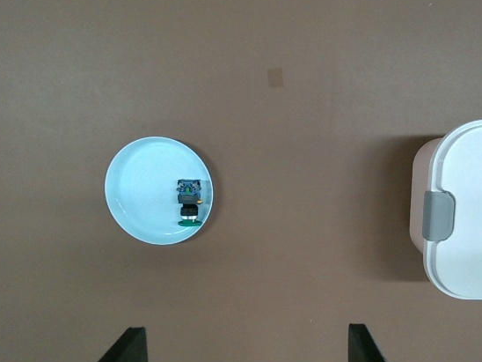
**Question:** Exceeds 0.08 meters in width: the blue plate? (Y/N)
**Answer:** Y.

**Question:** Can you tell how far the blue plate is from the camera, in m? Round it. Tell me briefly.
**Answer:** The camera is 0.59 meters from the blue plate.

